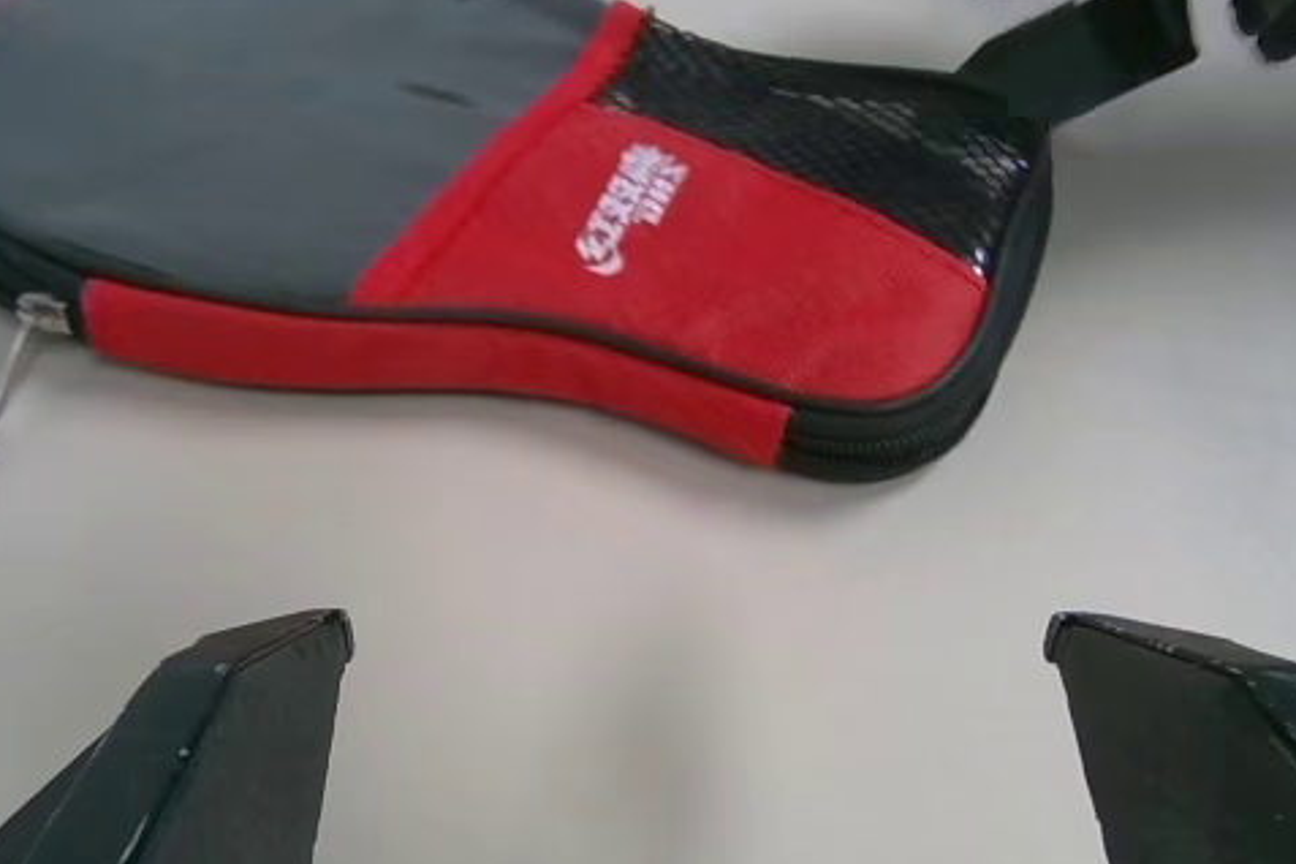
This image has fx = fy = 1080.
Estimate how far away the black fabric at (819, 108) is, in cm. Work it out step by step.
Real size ≈ 10.7 cm
Edge pixels: (646, 31), (1021, 199)
Size in the image = √((1021 - 646)² + (199 - 31)²) = 411 px
Distance = focal length · real size / size in the image = 1080 · 10.7 / 411 = 28.1 cm
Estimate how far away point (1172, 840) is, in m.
0.082
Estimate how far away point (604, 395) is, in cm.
22.6
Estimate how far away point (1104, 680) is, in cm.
9.5
